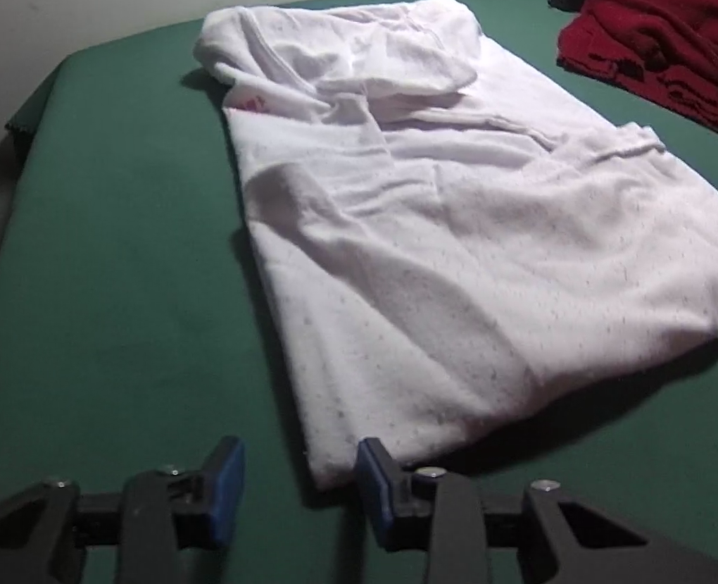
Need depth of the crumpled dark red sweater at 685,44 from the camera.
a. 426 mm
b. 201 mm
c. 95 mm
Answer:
a
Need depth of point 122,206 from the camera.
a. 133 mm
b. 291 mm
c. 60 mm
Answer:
b
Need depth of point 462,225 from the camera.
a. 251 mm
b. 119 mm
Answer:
a
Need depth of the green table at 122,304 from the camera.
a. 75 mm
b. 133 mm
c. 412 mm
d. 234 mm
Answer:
d
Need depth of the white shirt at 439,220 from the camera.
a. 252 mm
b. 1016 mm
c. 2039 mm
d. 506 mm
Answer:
a
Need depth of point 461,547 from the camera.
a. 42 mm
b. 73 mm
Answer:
b
